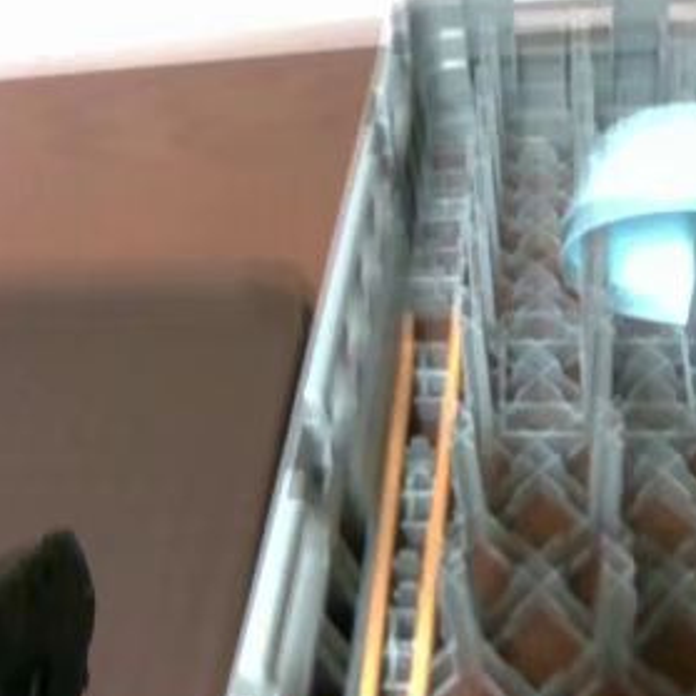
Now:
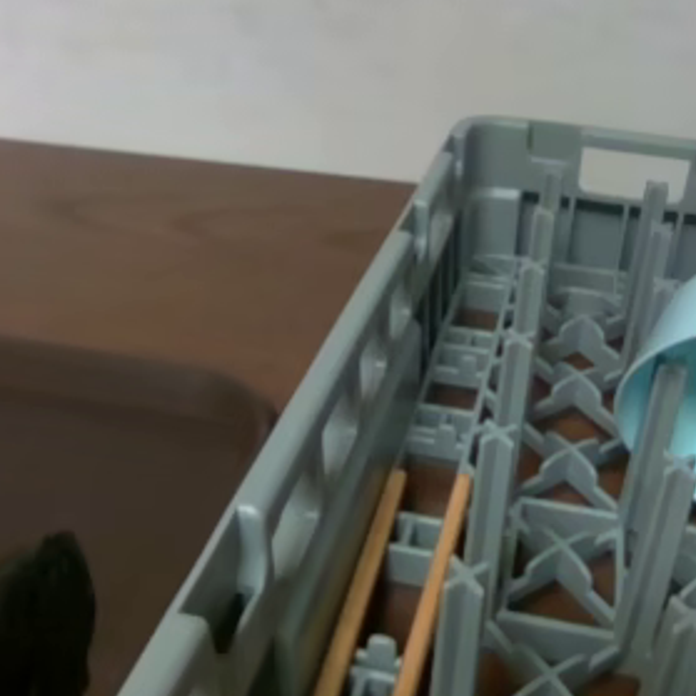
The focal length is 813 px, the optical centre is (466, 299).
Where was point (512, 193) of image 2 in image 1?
[459, 62]
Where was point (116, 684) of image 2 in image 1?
[247, 527]
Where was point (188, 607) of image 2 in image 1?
[290, 491]
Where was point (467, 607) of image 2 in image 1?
[465, 450]
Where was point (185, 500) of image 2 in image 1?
[254, 388]
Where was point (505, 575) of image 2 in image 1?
[499, 400]
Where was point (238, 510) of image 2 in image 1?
[303, 421]
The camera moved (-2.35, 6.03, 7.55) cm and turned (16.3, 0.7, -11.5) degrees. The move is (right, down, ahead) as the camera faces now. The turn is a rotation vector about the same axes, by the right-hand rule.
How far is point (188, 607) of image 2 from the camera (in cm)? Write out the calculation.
Match in image 1: (290, 491)
Lens distortion: small
Without the rotation = (290, 491) rotated by (-16.3, -0.7, 11.5) degrees = (196, 713)
Shift in y = 713 − 607 = 106 px
Pixels from centre = 713 − 299 = 414 px
Depth = (focal length × move down − pixels from centre × move ahead) ÷ shift = (813 × 6.03 − 414 × 7.55) ÷ 106 = (4902.39 − 3125.7) ÷ 106 = 1776.69 ÷ 106 = 16.8 cm
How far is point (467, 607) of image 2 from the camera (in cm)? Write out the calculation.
Match in image 1: (465, 450)
Lens distortion: small
Without the rotation = (465, 450) rotated by (-16.3, -0.7, 11.5) degrees = (396, 704)
Shift in y = 704 − 607 = 97 px
Pixels from centre = 704 − 299 = 405 px
Depth = (focal length × move down − pixels from centre × move ahead) ÷ shift = (813 × 6.03 − 405 × 7.55) ÷ 97 = (4902.39 − 3057.75) ÷ 97 = 1844.64 ÷ 97 = 19.0 cm
